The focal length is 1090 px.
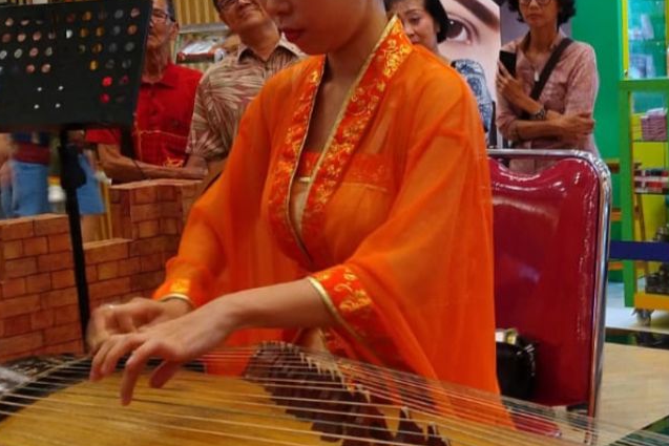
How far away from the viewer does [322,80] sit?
1769 millimetres

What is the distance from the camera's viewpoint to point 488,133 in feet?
15.6

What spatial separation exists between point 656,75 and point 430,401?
21.7 feet

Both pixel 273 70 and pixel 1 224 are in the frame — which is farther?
pixel 273 70

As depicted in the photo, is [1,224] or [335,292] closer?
[335,292]

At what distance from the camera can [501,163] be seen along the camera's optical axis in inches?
97.3

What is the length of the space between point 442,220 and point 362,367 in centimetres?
23

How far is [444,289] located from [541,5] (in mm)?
3239

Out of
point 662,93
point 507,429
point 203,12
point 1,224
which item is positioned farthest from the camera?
point 203,12

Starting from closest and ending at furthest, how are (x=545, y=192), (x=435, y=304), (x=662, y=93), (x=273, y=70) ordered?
(x=435, y=304)
(x=545, y=192)
(x=273, y=70)
(x=662, y=93)

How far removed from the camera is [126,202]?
10.9ft

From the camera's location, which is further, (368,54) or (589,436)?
(368,54)

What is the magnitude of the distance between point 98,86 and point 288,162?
773 mm

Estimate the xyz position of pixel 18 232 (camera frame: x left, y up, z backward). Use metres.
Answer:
(0.86, -0.02, -3.06)

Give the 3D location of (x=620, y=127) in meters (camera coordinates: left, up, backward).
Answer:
(-1.54, 0.51, -5.81)

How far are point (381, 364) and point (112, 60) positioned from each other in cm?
112

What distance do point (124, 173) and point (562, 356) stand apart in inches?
94.6

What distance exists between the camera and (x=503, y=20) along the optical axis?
4935 millimetres

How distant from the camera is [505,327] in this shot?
215 centimetres

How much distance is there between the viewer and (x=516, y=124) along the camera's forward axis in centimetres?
464

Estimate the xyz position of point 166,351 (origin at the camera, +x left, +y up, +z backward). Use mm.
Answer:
(193, -147, -1284)

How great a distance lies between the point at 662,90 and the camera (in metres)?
5.47

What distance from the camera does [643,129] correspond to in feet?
18.5
